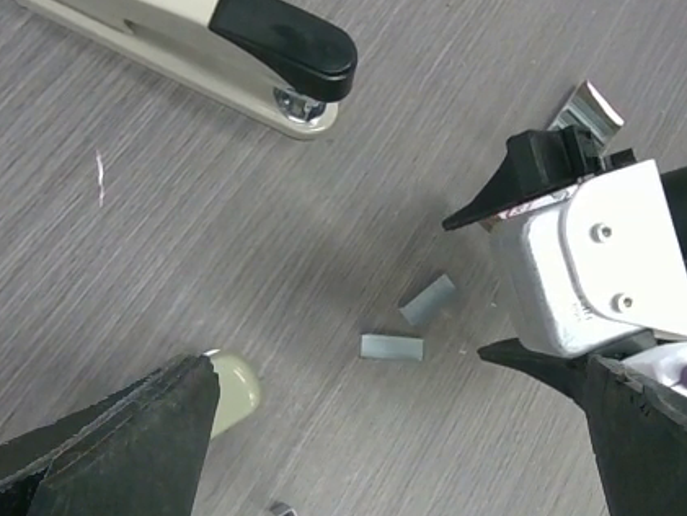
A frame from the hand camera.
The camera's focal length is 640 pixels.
* **the surface at (482, 444) minus the surface at (172, 7) depth:** 6.6 cm.
* **est. distance the surface at (115, 88) to the surface at (268, 84):** 7.1 cm.
* **camera range to the surface at (222, 356):** 25.7 cm.
* **the surface at (508, 64) rearward offset from the surface at (268, 84):** 6.7 cm.
* **d(the surface at (222, 356), the surface at (482, 444)):** 16.6 cm.
* **line length the surface at (464, 503) to the surface at (508, 64):** 26.2 cm.
* **the surface at (115, 88) camera distance:** 31.3 cm.
